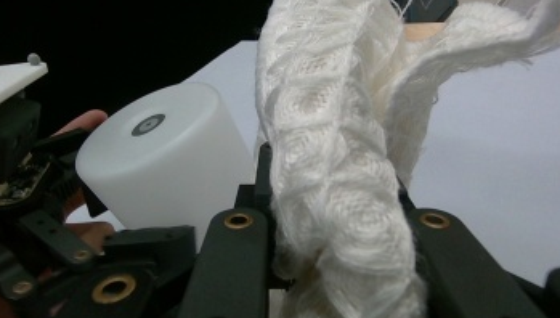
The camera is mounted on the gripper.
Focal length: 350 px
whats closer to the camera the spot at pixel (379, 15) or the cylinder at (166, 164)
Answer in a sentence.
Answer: The spot at pixel (379, 15) is closer.
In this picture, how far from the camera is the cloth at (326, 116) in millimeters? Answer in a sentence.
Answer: The depth is 72mm.
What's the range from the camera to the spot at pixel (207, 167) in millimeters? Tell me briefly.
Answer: 177mm, roughly.
